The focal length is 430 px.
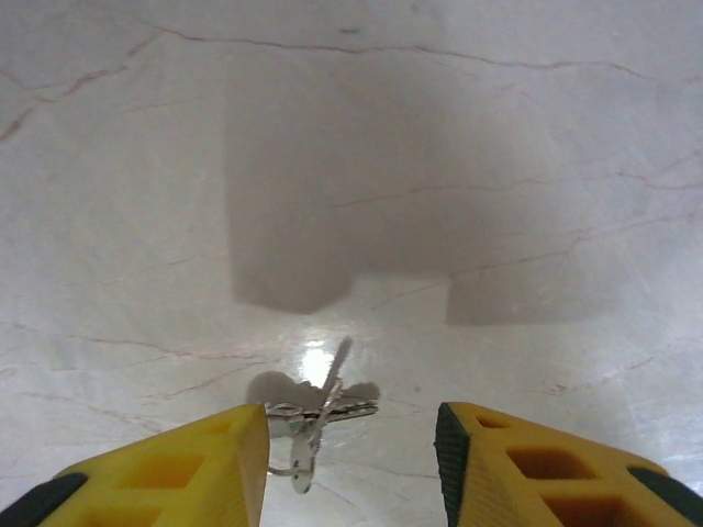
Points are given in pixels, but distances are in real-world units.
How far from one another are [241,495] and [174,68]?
0.297 feet

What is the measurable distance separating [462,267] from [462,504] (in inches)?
2.11

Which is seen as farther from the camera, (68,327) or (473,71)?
(68,327)

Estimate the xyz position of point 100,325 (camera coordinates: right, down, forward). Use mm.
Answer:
(-70, 17, 122)

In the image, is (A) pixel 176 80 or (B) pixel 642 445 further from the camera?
(B) pixel 642 445

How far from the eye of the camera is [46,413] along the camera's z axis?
0.13 meters

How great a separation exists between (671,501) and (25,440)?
170 mm

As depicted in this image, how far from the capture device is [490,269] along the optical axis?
10.7cm

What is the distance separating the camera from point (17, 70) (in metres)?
0.10

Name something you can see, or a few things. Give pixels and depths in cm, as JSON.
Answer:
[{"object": "key", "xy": [320, 410], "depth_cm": 12.5}]

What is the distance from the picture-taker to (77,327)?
4.85 inches

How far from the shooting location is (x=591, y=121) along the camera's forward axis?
3.72 inches

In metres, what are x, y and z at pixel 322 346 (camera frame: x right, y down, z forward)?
(-0.007, 0.022, 0.118)

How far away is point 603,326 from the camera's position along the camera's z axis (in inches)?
4.32

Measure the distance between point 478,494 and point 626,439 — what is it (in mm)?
80

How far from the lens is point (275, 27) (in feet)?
0.31

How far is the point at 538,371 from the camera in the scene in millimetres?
115
